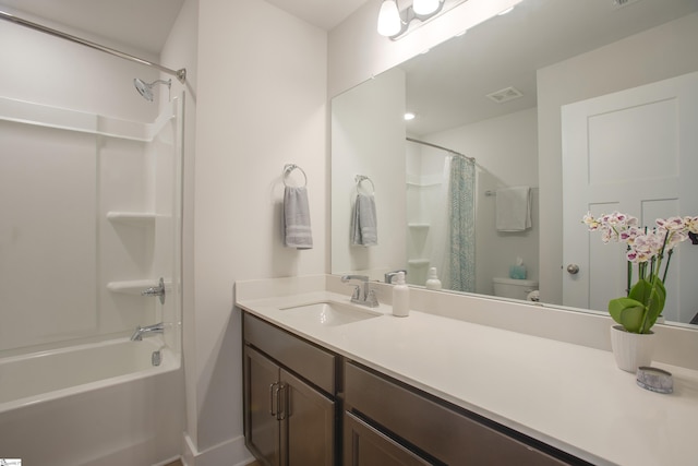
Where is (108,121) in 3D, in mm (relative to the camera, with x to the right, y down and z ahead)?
(-1698, -785, 2162)

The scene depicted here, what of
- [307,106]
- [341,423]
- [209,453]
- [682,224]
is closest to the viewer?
[682,224]

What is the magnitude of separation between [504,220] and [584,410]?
731 mm

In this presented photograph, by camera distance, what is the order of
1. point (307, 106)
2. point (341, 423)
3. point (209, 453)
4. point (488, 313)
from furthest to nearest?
point (307, 106) > point (209, 453) > point (488, 313) > point (341, 423)

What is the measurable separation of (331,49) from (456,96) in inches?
41.4

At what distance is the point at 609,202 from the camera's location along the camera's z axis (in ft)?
3.19

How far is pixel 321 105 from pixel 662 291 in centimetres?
187

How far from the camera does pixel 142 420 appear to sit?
154 cm

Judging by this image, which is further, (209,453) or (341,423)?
(209,453)

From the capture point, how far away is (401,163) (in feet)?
5.39

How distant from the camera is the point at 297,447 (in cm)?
120

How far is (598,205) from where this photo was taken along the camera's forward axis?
1.00m

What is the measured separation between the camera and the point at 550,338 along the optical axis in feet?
3.51

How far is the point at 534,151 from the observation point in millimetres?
1139

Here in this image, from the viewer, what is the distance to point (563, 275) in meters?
1.08

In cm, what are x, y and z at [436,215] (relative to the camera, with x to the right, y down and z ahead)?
(43, -9, 150)

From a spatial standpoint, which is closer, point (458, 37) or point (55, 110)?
point (458, 37)

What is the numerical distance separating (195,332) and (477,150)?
62.0 inches

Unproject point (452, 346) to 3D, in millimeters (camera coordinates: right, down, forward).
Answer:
(333, 367, 990)

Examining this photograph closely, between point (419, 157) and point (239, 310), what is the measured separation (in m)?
1.25

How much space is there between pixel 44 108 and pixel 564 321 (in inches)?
119

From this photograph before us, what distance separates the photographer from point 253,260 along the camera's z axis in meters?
1.71

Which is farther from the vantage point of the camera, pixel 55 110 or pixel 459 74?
pixel 55 110
